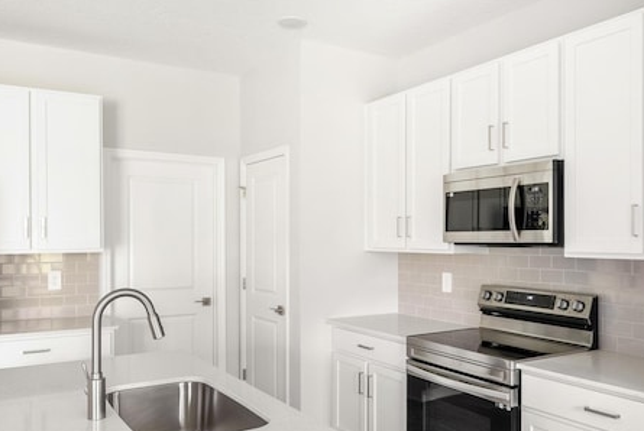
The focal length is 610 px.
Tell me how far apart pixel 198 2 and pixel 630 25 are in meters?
2.12

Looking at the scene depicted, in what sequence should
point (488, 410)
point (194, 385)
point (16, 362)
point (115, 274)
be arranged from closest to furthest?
point (194, 385)
point (488, 410)
point (16, 362)
point (115, 274)

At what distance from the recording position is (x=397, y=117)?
12.5ft

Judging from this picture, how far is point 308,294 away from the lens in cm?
389

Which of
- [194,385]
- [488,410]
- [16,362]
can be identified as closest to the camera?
[194,385]

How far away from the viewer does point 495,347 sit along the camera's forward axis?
9.45ft

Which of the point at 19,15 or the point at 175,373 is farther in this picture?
the point at 19,15

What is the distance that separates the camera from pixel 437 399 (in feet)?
9.79

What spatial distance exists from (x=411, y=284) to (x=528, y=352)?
4.73 feet

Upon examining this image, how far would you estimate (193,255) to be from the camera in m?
4.60

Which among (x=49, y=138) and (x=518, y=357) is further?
(x=49, y=138)

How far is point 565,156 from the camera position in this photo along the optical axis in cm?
273

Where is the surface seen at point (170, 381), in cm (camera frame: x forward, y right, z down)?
(223, -56, 61)

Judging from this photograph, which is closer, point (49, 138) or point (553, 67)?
point (553, 67)

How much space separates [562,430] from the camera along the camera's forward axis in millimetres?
2334

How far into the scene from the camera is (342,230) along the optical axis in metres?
4.01

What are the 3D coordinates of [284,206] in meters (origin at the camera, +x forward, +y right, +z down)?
(4.10, -0.25, -0.06)

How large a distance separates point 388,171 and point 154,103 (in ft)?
5.97

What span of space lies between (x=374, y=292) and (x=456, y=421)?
4.61ft

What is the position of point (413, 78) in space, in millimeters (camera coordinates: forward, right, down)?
(4170, 618, -920)

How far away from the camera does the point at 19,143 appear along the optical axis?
3668 mm

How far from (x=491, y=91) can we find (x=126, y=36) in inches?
89.3

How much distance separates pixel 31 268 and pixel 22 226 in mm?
451
